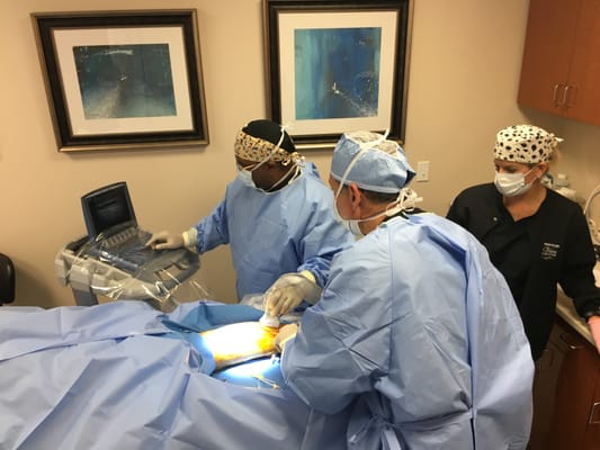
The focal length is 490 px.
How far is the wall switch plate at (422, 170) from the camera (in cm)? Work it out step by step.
Endpoints: (423, 160), (422, 182)
Physical span ≈ 10.2 cm
Span in pixels = sqrt((423 - 422)^2 + (182 - 160)^2) = 22 px
Depth = focal length * physical span / span in pixels = 490 * 10.2 / 22 = 227.2 cm
